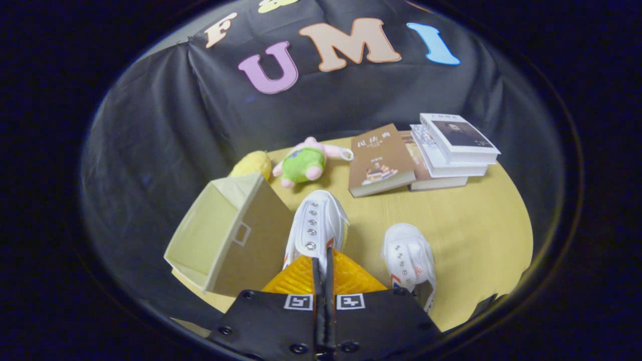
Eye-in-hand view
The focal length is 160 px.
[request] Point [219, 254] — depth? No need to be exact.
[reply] Around 174 mm
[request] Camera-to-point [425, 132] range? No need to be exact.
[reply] Around 412 mm
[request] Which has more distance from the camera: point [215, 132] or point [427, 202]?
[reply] Point [215, 132]
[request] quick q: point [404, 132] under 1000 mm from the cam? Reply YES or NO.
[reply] YES
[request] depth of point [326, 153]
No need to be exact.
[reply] Around 477 mm
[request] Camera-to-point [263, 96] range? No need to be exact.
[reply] Around 675 mm
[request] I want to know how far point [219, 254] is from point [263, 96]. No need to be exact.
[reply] Around 824 mm
